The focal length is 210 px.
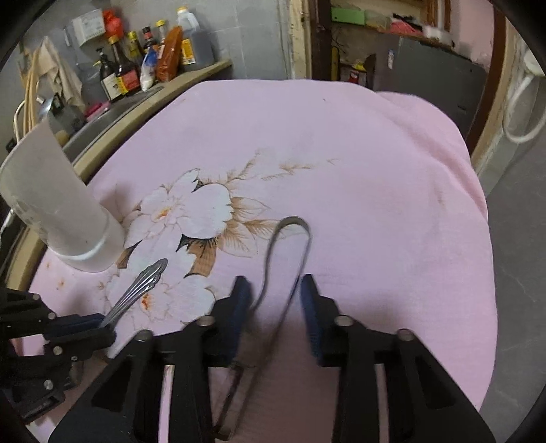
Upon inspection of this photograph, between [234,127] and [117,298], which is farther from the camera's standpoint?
[234,127]

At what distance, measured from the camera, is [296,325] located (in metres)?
0.106

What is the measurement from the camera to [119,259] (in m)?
0.140

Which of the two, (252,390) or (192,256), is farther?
(192,256)

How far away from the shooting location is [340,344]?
0.222 feet

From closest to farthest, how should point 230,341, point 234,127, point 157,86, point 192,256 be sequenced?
1. point 230,341
2. point 192,256
3. point 234,127
4. point 157,86

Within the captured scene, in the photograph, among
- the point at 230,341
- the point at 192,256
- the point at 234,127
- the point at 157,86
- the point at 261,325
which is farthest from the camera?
the point at 157,86

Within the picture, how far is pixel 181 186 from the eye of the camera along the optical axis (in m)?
0.176

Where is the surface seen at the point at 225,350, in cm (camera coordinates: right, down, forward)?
(-1.6, 4.5, 6.6)

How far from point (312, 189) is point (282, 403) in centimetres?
14.7

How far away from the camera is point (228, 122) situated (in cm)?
22.8

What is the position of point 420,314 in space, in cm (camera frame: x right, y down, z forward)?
(9.0, 5.2, 9.5)

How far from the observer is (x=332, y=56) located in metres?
1.095

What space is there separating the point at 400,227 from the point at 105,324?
0.226 meters

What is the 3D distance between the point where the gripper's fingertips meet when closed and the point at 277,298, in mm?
14

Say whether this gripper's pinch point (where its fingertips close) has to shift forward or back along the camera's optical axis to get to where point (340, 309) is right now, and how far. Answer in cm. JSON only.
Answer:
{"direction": "back", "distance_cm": 2.2}

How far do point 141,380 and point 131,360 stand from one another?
1.2 centimetres

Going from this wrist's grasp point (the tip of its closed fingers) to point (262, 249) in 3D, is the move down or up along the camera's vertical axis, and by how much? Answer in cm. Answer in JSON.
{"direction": "up", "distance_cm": 2.2}

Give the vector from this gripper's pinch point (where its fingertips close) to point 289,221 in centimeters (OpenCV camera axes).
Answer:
(1.2, -4.1, 1.6)

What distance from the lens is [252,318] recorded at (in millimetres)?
111

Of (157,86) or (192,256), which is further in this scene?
(157,86)

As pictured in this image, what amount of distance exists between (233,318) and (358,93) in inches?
12.13

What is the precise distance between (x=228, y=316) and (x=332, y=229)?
89 millimetres

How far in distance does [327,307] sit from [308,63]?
70.2 cm

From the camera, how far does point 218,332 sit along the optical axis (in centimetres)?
7.4

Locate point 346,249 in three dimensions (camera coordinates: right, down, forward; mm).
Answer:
(49, 14, 128)

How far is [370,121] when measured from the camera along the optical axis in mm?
198
